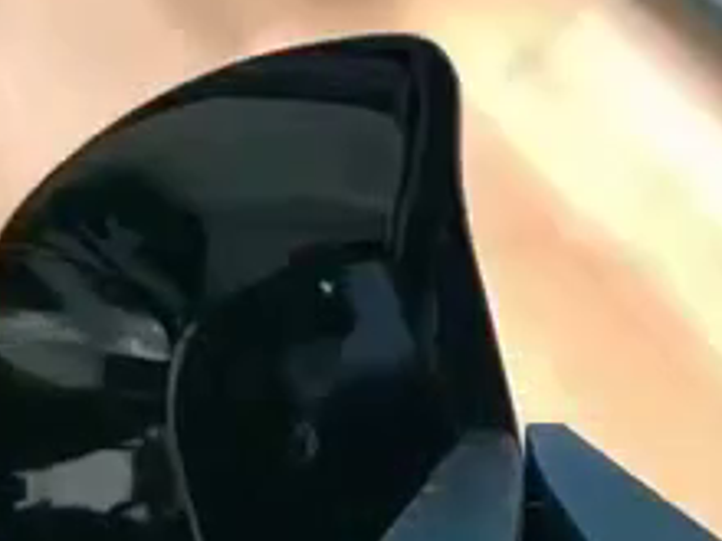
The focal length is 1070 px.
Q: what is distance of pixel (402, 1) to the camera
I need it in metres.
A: Pixel (402, 1) lies at roughly 0.56 metres from the camera.
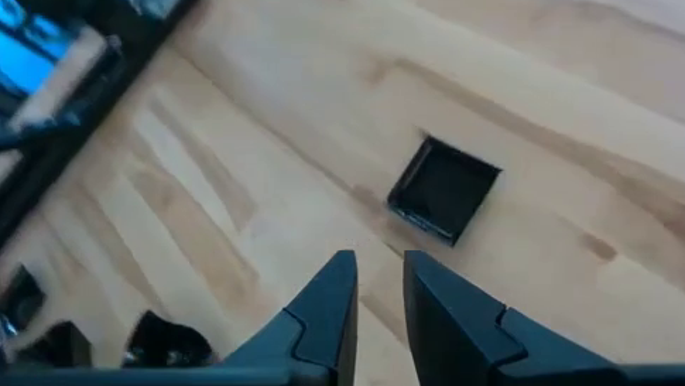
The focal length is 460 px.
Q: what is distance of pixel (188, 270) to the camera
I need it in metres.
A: Pixel (188, 270) lies at roughly 0.42 metres from the camera.
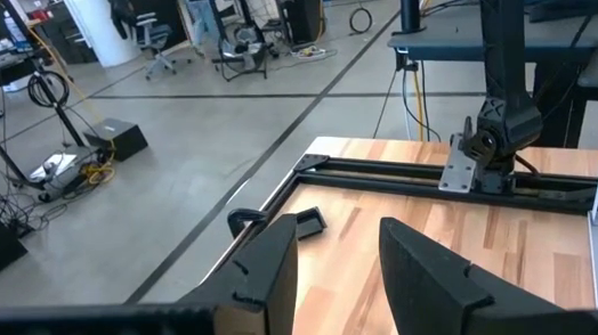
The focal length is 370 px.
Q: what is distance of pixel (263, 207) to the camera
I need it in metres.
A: Pixel (263, 207) lies at roughly 0.70 metres from the camera.
